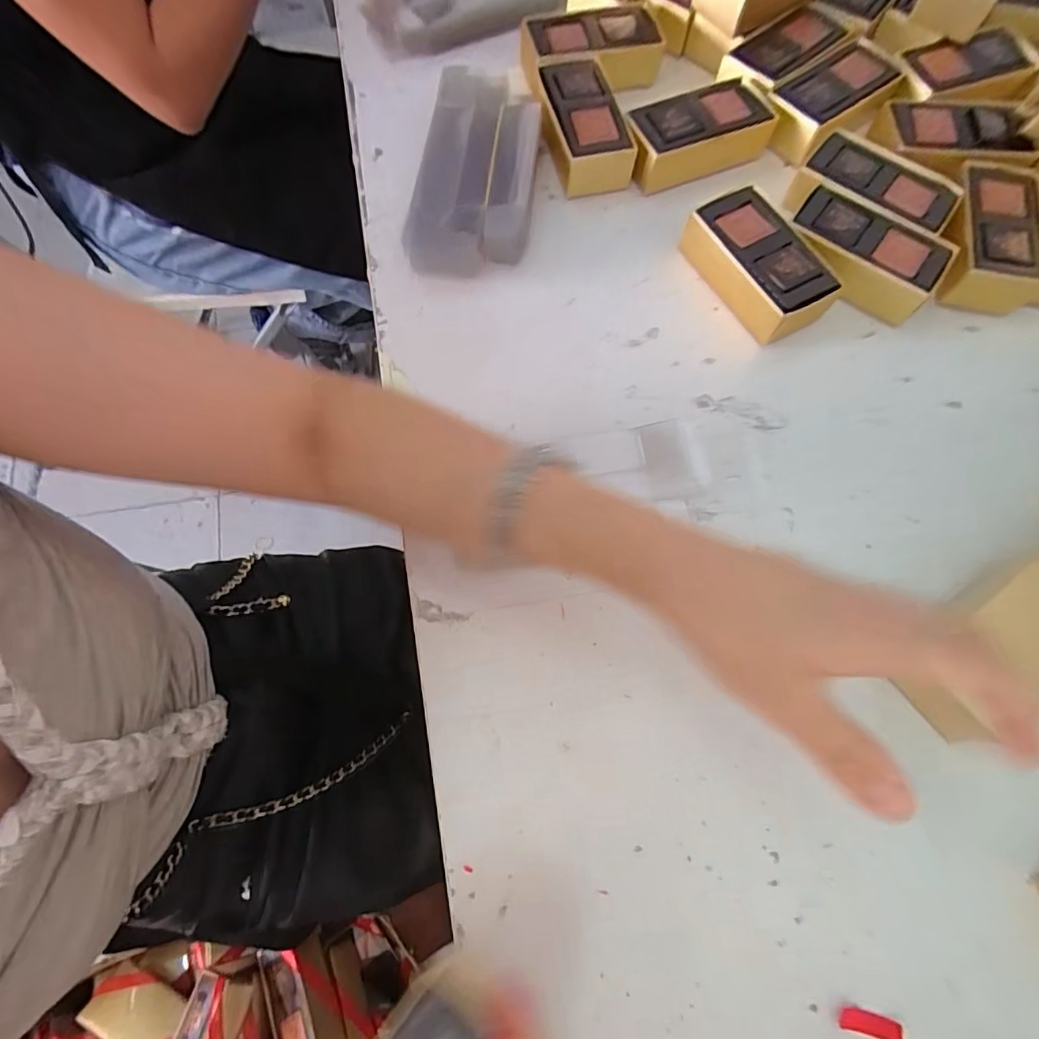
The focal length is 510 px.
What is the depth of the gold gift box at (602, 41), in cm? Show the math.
Endpoints: (521, 63), (663, 41)
Actual span ≈ 12.7 cm
Apparent span = √((663 - 521)² + (63 - 41)²) = 144 px
Depth = focal length · actual span / apparent span = 510 · 12.7 / 144 = 45.0 cm
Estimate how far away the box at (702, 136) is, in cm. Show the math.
Endpoints: (634, 166), (776, 120)
Actual span ≈ 12.4 cm
Apparent span = √((776 - 634)² + (166 - 120)²) = 149 px
Depth = focal length · actual span / apparent span = 510 · 12.4 / 149 = 42.4 cm
